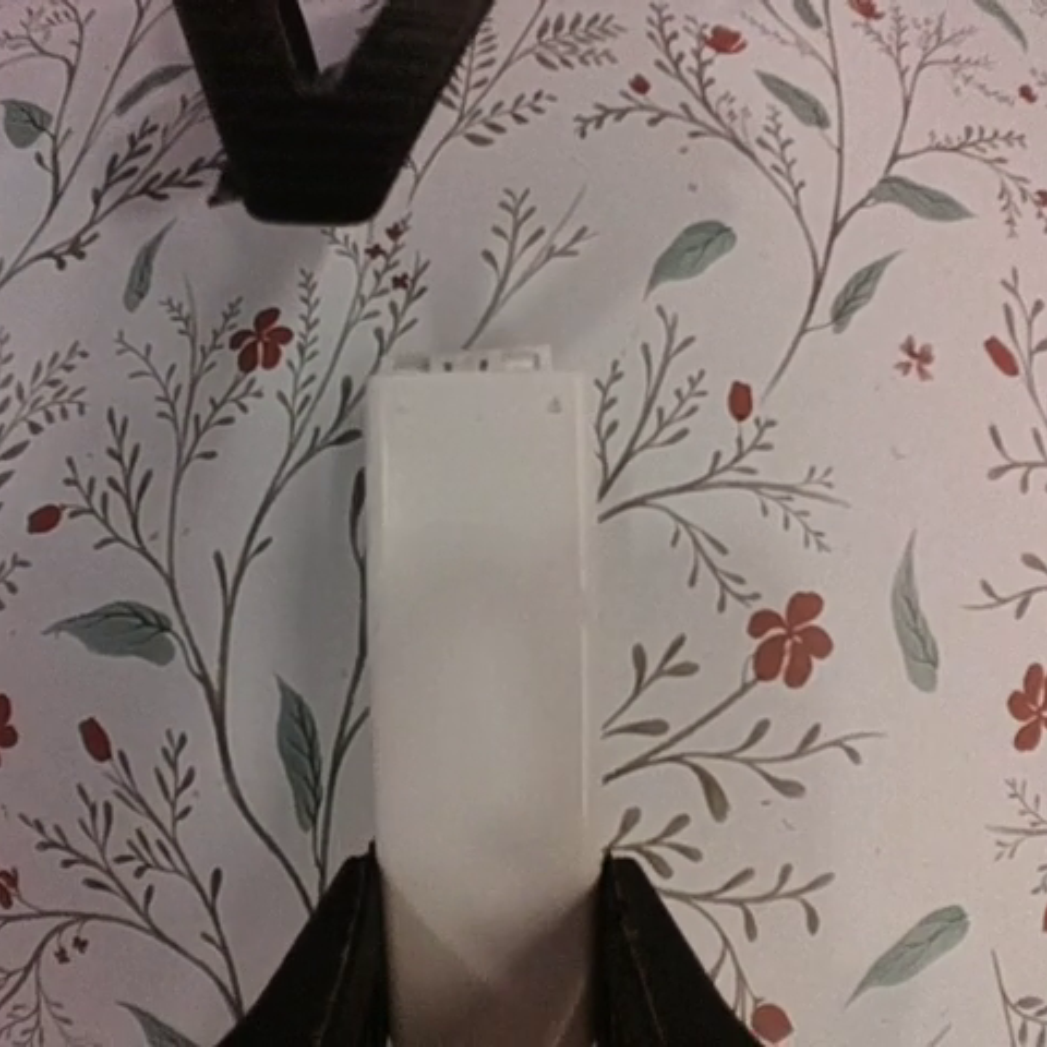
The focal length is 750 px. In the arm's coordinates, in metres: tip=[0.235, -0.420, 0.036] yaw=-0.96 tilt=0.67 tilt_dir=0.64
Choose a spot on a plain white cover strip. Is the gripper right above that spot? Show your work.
Plain white cover strip: at (478, 456)
Where the gripper would land: (491, 889)
Offset right in the image ≈ -0.001 m
Offset up in the image ≈ 0.057 m
Image right, in the arm's axes = (cos(yaw), sin(yaw)) = (cos(-0.96), sin(-0.96)) = (0.574, -0.819)
Image up, in the arm's axes = (-sin(yaw), cos(yaw)) = (0.819, 0.574)
Move = offset right × image right + offset up × image up = -0.001 × (0.574, -0.819) + 0.057 × (0.819, 0.574) = (0.046, 0.034) m
Goal = tip + move = (0.235, -0.420) + (0.046, 0.034) = (0.281, -0.386) m
Distance to move = √(0.046² + 0.034²) = 0.057 m
Lined up (within 0.02 m)? 0.057 ≥ 0.02, so no
